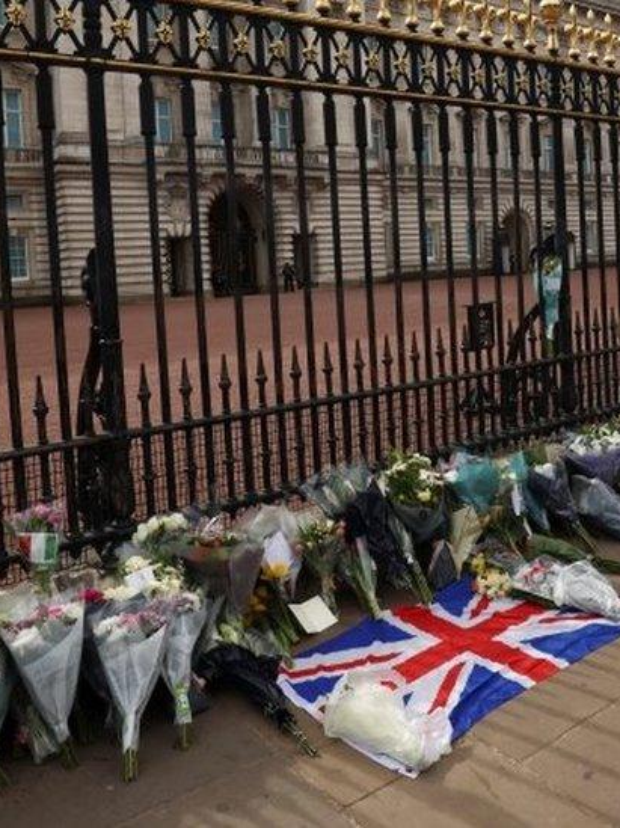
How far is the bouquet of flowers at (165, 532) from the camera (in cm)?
403.1
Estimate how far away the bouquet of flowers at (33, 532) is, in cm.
383.4
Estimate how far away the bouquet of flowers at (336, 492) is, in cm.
467.2
